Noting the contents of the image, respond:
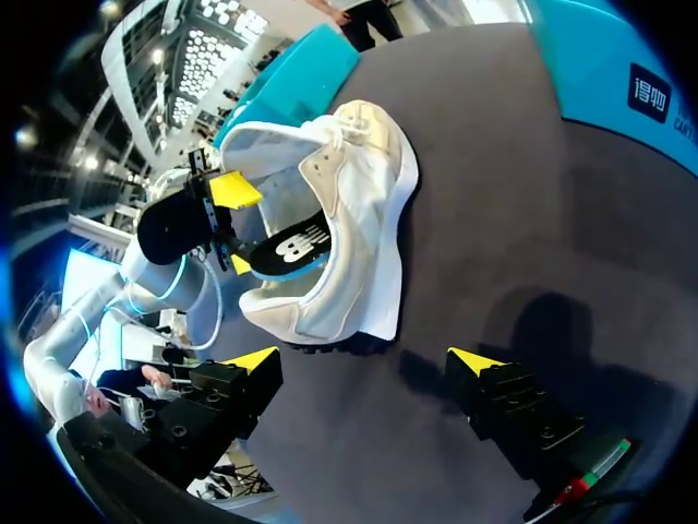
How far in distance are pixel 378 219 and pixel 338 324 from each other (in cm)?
8.7

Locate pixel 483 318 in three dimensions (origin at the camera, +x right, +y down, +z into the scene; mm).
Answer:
(92, 38, 158)

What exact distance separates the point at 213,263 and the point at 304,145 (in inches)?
23.08

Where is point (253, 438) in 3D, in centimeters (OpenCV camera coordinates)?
(-20.4, 31.3, 30.0)

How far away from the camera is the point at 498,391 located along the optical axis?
6.1cm

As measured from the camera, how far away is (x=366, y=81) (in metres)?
0.34

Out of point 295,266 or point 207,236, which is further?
point 207,236

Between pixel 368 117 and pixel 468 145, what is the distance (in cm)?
10.8

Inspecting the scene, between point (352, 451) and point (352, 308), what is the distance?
17.1cm

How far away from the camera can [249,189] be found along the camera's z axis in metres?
0.14

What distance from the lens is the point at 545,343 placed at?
0.403ft

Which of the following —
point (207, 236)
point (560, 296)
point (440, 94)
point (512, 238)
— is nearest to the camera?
point (560, 296)

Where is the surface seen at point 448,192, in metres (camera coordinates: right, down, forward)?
(0.079, -0.071, 0.198)

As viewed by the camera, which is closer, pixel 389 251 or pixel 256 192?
pixel 256 192

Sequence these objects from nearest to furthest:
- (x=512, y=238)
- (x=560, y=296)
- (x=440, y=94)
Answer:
(x=560, y=296) < (x=512, y=238) < (x=440, y=94)

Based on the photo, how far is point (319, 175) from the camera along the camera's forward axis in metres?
0.14

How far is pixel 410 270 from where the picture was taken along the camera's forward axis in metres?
0.21

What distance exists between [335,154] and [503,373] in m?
0.17

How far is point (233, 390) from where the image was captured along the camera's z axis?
0.199 feet

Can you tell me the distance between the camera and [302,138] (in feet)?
0.45

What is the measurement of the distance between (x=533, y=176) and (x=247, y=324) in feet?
1.50

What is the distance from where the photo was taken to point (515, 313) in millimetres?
143
